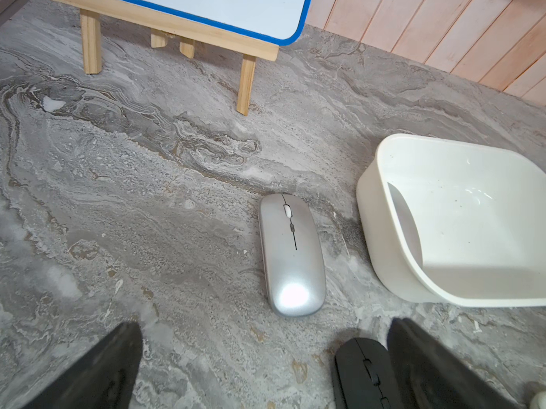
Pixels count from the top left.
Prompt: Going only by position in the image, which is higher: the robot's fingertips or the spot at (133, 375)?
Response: The robot's fingertips are higher in the image.

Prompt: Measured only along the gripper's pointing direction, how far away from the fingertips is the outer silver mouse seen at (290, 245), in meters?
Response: 0.12 meters.

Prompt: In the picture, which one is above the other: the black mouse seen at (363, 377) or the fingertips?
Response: In the picture, the fingertips are above the black mouse seen at (363, 377).

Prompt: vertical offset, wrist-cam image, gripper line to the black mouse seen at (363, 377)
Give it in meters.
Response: That's 0.13 meters down, gripper frame.

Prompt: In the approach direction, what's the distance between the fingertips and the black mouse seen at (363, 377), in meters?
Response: 0.05 meters ahead.

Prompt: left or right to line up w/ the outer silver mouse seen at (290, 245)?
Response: Right, as far as I can tell.

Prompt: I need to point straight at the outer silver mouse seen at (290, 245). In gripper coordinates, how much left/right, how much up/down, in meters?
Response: It's 0.02 meters right and 0.07 meters down.

